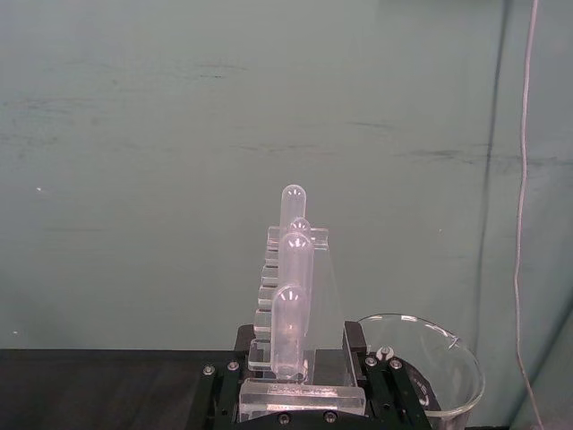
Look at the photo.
How far away from the viewer does point (276,391) sit?
A) 3.1 cm B) 11.9 cm C) 6.1 cm D) 1.6 cm
B
How far is point (432,47) from where the picture was taken?
A) 61.0 cm B) 112.2 cm C) 379.9 cm D) 206.4 cm
A
At what distance from the camera does point (480,41) appear?
A) 60.9 cm B) 87.8 cm
A
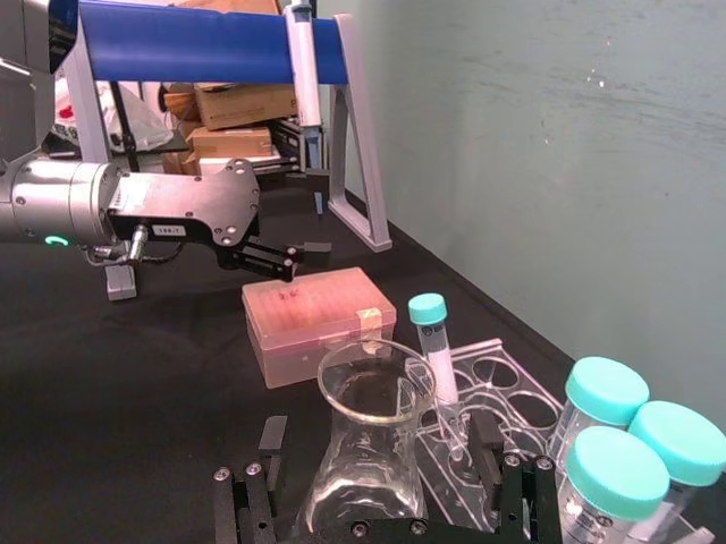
How far away from the viewer does the pink tip box located at (312,321) sit?
A) 77.0 cm B) 52.8 cm C) 36.2 cm D) 112.3 cm
C
How far is point (306,330) from where the picture was taken?
A) 59.9 cm B) 35.5 cm
B
At what distance from the camera does point (47,262) appear?
A) 52.5 cm B) 11.5 cm C) 5.4 cm D) 24.6 cm
A
